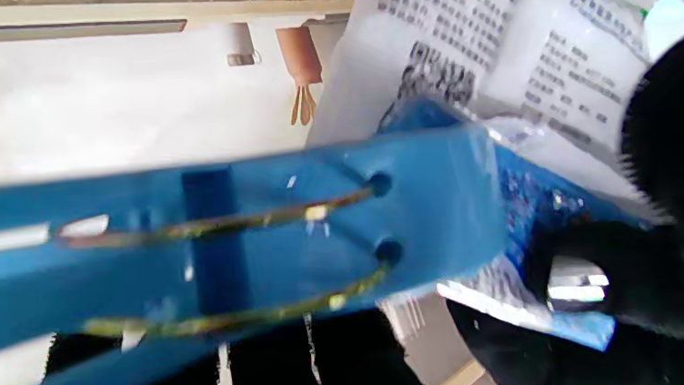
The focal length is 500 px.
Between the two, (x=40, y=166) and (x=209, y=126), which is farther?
(x=209, y=126)

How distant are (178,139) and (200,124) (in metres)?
0.041

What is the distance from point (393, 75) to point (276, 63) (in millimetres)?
700

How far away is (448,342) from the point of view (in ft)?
2.721

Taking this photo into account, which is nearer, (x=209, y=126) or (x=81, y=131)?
(x=81, y=131)

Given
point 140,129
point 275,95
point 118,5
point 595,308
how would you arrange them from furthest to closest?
point 275,95, point 140,129, point 118,5, point 595,308

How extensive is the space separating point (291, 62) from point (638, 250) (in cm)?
73.8

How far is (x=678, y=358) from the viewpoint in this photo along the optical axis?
156 millimetres

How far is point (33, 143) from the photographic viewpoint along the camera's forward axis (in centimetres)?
55.0

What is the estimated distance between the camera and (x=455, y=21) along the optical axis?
124mm

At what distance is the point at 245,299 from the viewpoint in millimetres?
83

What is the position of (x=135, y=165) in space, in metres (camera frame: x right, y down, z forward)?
(-0.269, -0.035, 0.618)

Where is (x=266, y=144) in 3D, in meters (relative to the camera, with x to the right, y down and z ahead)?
(-0.117, -0.073, 0.743)

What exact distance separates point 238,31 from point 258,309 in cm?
73.7

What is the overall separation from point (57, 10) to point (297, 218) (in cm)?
56.0

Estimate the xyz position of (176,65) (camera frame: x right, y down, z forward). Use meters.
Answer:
(-0.236, -0.180, 0.679)

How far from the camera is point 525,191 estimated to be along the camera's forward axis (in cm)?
12.0

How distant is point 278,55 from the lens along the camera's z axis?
0.791 meters

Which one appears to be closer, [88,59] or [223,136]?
[88,59]

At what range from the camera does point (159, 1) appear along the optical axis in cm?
56.4

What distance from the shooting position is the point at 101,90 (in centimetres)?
60.8

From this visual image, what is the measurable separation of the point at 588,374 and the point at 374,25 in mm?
118

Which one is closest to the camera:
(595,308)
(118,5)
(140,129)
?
(595,308)
